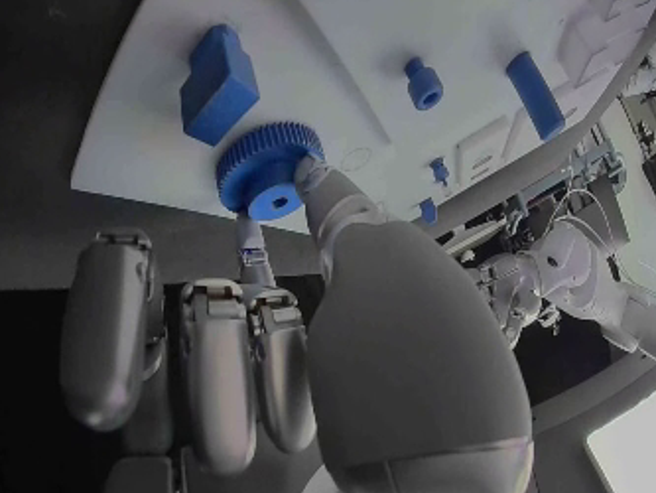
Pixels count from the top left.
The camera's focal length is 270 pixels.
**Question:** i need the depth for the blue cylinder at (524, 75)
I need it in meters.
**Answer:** 0.097 m

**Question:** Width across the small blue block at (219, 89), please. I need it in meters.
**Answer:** 0.023 m

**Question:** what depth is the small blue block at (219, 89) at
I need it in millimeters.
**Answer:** 60 mm

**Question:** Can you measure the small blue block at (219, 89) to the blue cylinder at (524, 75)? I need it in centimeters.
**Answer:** 14.1 cm

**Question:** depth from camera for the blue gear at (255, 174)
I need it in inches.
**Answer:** 4.8 in

